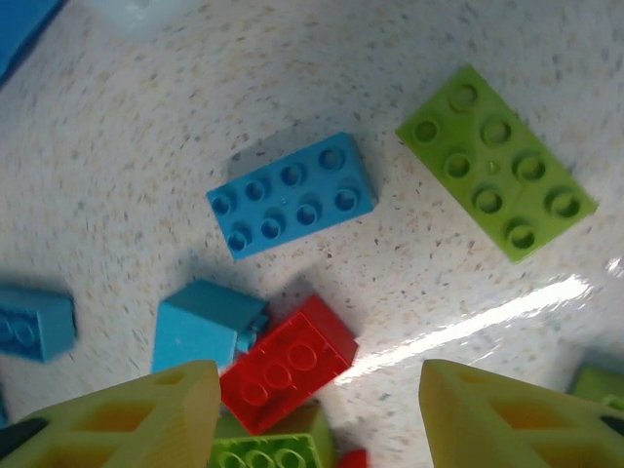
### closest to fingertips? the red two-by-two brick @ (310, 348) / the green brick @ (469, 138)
red two-by-two brick

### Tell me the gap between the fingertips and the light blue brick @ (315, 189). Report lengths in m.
0.074

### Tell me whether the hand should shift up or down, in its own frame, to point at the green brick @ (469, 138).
up

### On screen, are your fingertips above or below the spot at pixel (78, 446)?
above

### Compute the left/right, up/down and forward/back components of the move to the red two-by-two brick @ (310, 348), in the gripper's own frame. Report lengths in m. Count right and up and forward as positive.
[-0.003, -0.039, 0.054]

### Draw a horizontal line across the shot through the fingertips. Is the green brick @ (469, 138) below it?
no

